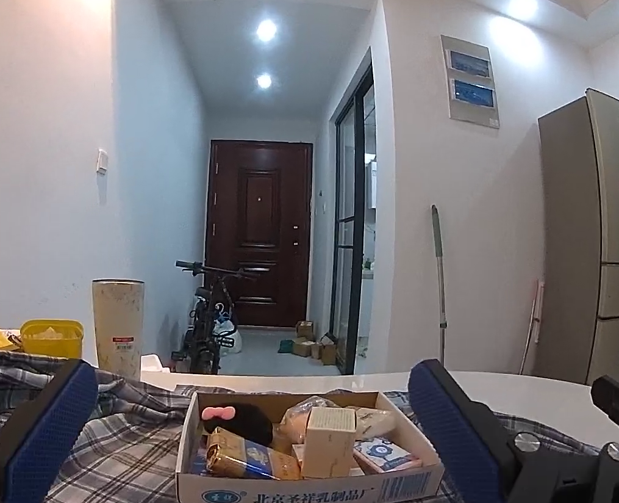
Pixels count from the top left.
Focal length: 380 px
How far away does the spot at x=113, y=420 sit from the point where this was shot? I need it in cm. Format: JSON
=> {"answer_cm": 35.9}
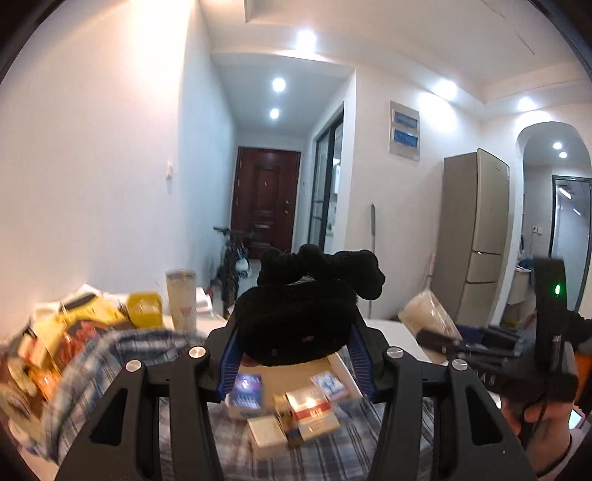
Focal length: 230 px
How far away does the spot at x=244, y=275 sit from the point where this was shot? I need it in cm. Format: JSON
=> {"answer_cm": 281.7}
